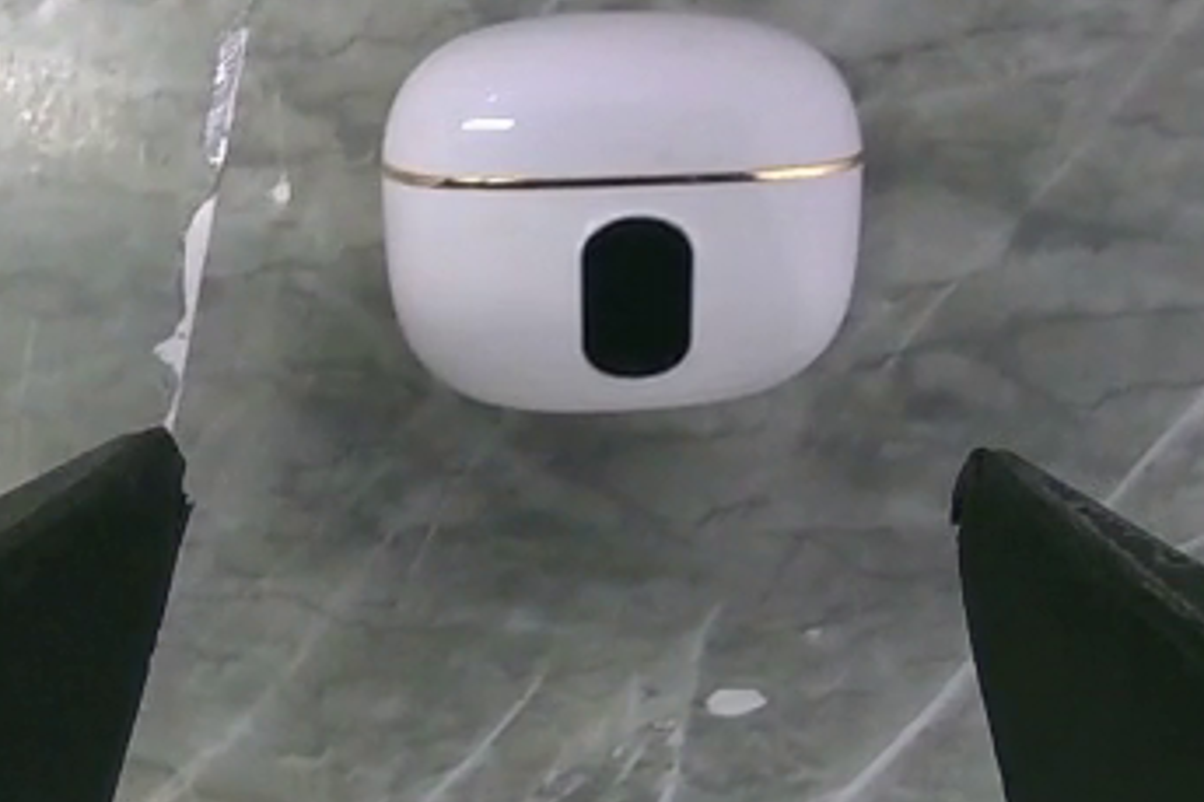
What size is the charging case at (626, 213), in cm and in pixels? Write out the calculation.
Physical span: about 5.2 cm
Endpoints: (386, 213), (859, 213)
Span in the image = 859 - 386 = 473 px
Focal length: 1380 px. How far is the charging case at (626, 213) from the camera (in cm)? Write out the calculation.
Distance = focal length * physical span / span in the image = 1380 * 5.2 / 473 = 15.2 cm
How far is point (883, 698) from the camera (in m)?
0.20
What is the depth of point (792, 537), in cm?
18.9
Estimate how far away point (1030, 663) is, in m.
0.12
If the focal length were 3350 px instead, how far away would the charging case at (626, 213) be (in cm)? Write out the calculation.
Distance = focal length * physical span / span in the image = 3350 * 5.2 / 473 = 36.8 cm
